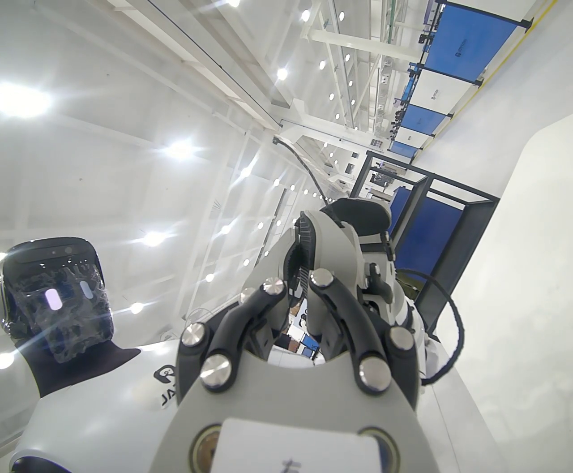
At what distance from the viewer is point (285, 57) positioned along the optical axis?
4.210 metres

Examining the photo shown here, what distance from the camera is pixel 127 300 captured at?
3737 millimetres

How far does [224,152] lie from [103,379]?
4532 mm

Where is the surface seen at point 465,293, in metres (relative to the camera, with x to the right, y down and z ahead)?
(0.446, 0.169, 0.522)

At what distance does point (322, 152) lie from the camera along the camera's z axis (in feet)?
20.738

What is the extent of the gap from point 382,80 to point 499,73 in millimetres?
2911

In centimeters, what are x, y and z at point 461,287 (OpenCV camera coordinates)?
(45.6, 16.3, 54.9)

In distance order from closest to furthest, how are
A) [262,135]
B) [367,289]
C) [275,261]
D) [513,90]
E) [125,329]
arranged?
[275,261] → [367,289] → [513,90] → [125,329] → [262,135]

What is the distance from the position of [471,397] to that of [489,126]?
11.110 ft

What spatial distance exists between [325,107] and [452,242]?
5.758 m

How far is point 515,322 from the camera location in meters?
0.339

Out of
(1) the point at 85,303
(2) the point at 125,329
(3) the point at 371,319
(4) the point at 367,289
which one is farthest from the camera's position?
(2) the point at 125,329

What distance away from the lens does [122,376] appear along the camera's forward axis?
0.961 ft

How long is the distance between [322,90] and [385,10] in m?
2.060

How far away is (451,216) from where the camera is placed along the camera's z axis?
1.449m

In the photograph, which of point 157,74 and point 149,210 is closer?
point 157,74

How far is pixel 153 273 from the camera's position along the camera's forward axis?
404.8cm

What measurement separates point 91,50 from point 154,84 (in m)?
0.823

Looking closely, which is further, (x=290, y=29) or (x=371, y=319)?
(x=290, y=29)

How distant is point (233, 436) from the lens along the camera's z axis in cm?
4.5

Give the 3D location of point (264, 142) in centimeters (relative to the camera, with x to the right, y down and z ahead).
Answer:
(-57.5, -198.7, 503.7)

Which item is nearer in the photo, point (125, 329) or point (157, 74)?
point (157, 74)

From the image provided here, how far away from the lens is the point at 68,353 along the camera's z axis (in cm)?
31.5
